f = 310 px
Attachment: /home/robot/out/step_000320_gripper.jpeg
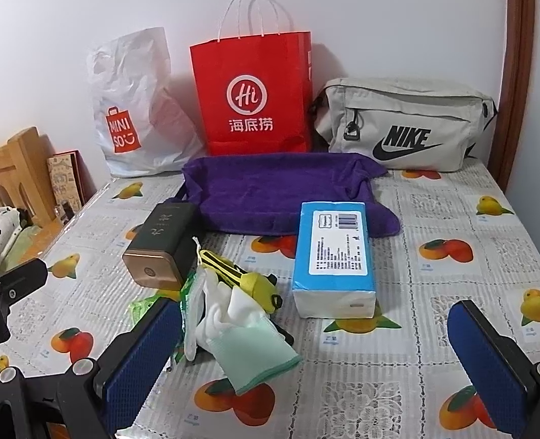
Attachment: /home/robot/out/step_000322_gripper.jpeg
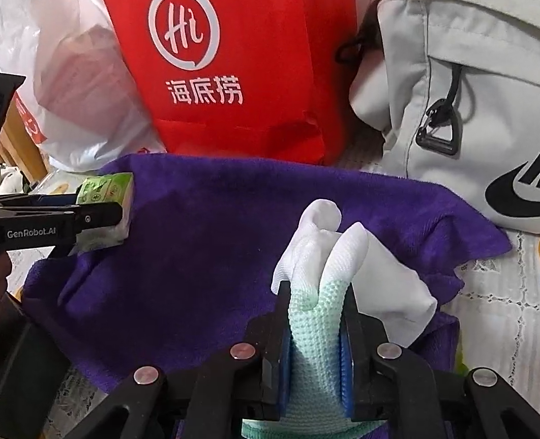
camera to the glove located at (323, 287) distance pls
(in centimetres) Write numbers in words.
ten centimetres
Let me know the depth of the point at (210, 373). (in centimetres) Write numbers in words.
seven centimetres
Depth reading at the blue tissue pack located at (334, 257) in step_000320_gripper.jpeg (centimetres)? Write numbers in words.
thirty-five centimetres
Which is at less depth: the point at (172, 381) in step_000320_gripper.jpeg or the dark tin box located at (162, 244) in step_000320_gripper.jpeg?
the point at (172, 381) in step_000320_gripper.jpeg
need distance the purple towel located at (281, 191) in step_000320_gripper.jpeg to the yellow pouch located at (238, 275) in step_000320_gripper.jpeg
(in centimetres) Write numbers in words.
twenty-eight centimetres
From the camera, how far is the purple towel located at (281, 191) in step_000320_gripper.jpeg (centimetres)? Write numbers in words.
fifty-eight centimetres
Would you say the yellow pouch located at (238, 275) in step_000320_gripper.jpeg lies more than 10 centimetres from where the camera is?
yes
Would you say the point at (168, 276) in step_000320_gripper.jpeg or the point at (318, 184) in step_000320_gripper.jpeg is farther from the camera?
the point at (318, 184) in step_000320_gripper.jpeg
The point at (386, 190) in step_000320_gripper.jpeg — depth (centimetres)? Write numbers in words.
fifty-five centimetres
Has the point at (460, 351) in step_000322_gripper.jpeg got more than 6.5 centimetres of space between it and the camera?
yes
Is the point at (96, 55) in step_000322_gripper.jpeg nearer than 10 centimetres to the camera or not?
no
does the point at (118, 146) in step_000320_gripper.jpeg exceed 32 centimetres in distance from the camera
yes
